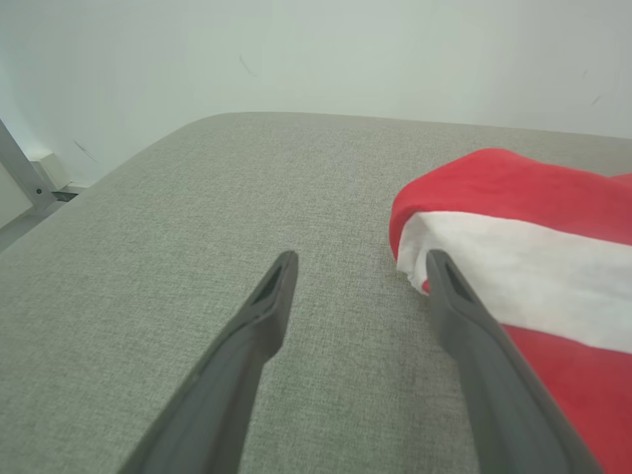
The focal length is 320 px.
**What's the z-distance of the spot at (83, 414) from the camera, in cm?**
15.5 cm

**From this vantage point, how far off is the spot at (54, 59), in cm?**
68.8 cm

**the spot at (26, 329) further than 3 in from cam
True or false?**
True

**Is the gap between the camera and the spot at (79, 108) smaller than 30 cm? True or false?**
False

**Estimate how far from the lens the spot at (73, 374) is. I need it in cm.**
17.0 cm

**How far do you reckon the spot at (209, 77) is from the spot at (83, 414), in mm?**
598 mm

